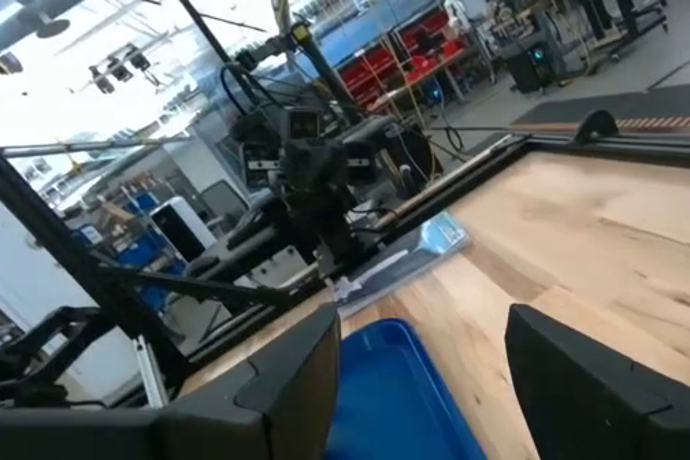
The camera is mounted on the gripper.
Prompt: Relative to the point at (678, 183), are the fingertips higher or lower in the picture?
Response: lower

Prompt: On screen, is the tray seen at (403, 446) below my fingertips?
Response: yes

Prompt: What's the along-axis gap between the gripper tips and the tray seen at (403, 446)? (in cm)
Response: around 17.9 cm

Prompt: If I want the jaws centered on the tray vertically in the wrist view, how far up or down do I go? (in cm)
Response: 21.3 cm down

